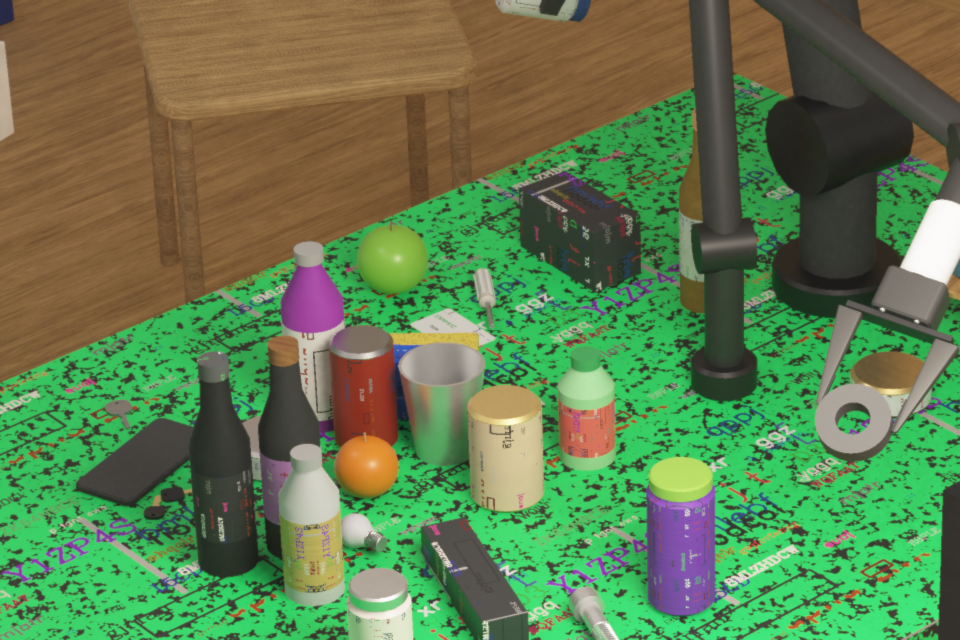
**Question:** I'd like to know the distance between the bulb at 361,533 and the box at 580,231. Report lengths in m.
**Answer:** About 0.57 meters.

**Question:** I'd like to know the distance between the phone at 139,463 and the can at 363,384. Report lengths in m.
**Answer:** About 0.25 meters.

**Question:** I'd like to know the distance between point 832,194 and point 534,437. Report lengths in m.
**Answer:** About 0.51 meters.

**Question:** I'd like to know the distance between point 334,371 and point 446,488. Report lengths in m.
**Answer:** About 0.17 meters.

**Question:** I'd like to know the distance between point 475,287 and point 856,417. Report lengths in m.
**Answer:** About 0.48 meters.

